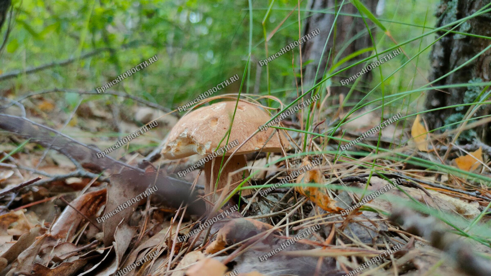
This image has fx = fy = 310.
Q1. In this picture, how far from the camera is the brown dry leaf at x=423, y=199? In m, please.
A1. I'd say 0.20 m.

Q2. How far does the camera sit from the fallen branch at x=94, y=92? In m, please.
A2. Its depth is about 0.35 m.

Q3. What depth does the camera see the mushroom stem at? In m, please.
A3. Approximately 0.25 m.

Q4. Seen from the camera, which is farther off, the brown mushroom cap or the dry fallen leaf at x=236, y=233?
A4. The brown mushroom cap sits farther back.

